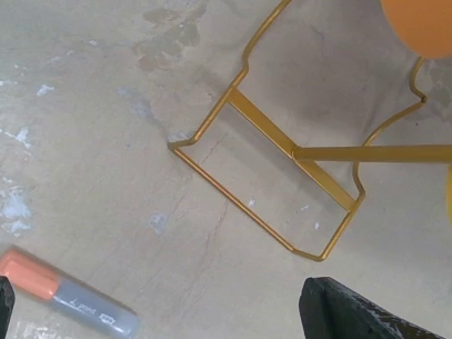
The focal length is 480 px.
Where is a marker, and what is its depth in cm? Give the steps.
Location: (32, 276)
Edges: (0, 260), (136, 332)
Apparent size = √((136 - 0)² + (332 - 260)²) = 154 px
Real size ≈ 11.7 cm
Depth = focal length · real size / apparent size = 480 · 11.7 / 154 = 36.5 cm
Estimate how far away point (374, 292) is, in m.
0.470
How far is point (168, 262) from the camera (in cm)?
39.5
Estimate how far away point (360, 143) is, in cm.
44.9
